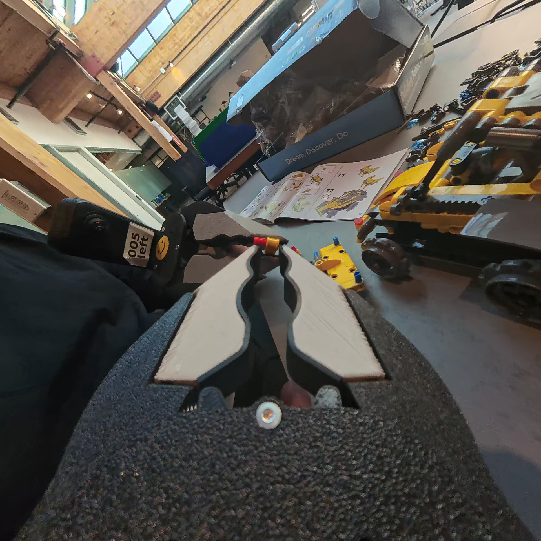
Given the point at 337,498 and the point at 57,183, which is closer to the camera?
the point at 337,498

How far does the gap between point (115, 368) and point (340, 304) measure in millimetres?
78

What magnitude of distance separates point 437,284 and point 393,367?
0.125 metres

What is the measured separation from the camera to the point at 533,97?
0.315ft

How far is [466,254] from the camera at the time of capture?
0.137m

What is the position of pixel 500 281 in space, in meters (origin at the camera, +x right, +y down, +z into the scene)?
(0.111, 0.005, 0.110)

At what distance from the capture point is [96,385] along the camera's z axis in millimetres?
219

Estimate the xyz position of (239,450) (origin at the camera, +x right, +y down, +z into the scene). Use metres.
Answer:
(-0.006, 0.037, 0.046)

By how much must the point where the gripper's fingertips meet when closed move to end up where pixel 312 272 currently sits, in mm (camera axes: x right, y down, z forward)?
(21, 15, -44)

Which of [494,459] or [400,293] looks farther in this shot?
[400,293]

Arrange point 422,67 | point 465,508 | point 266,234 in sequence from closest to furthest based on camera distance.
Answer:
point 465,508
point 266,234
point 422,67

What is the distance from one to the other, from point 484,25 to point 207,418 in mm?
704

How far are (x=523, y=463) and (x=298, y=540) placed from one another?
0.118 meters

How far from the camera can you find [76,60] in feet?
12.443

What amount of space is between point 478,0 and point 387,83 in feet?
1.487

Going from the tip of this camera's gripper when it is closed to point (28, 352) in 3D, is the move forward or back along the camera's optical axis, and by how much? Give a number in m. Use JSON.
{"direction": "forward", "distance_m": 0.052}

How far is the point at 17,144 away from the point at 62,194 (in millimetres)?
184

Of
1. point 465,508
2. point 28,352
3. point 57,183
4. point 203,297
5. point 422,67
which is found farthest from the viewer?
point 57,183

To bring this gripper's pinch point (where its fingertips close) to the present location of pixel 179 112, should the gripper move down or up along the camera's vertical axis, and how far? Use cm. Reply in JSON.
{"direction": "up", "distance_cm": 273.5}

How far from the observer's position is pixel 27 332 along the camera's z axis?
0.215m

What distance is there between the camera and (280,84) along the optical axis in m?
0.441

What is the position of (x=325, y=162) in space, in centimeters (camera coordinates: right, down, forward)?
(10.7, -21.3, 44.7)

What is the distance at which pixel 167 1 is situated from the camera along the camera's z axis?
3.822 metres

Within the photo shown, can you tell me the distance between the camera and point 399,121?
34.4 centimetres

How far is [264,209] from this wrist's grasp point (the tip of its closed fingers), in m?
0.312

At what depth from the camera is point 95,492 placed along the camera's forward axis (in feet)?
0.133

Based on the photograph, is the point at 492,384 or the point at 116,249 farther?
the point at 116,249
